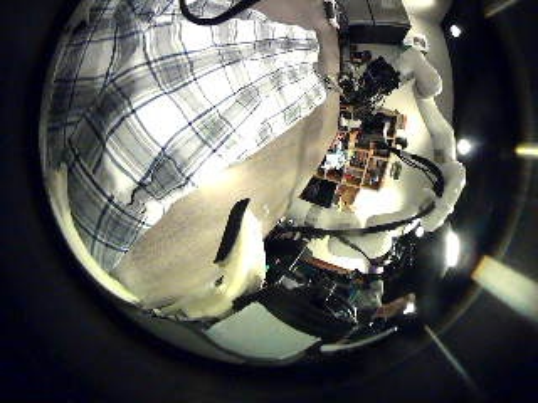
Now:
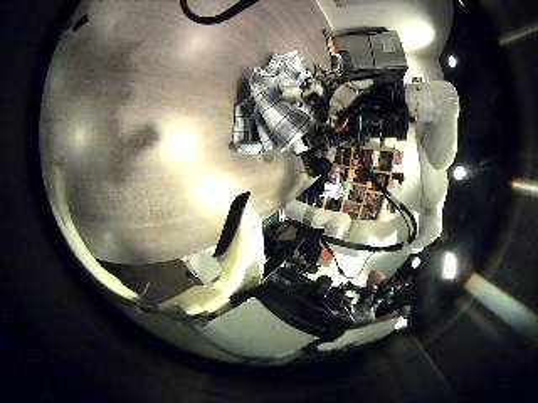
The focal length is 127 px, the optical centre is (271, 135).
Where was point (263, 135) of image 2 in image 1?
moved
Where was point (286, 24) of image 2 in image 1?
out of view
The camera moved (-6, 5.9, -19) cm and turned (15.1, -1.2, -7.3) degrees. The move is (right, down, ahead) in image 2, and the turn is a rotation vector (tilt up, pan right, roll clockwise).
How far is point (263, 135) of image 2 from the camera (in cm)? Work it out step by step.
In image 1: it moved, so can't triangulate
Depth ≈ 24.7 cm
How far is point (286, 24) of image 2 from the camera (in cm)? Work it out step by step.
In image 1: out of view, so can't triangulate
Depth ≈ 36.1 cm
